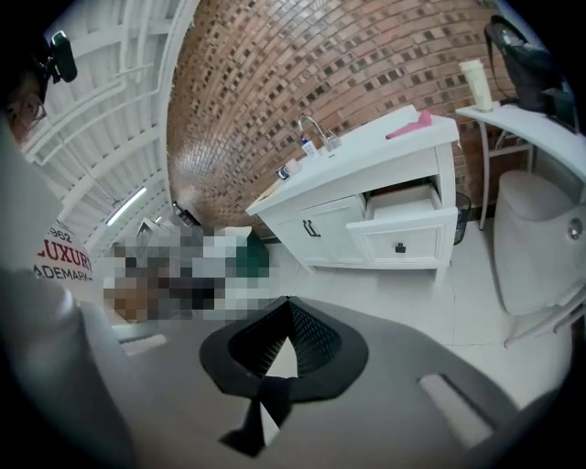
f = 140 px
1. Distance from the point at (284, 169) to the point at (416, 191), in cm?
Approximately 88.6 cm.
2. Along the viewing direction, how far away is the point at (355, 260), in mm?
Approximately 759 mm.
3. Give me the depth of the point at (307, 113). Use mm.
Approximately 752 mm.
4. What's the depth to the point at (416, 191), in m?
Approximately 0.403 m.
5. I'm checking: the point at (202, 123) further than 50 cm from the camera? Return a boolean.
True
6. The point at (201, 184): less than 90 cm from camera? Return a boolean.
False
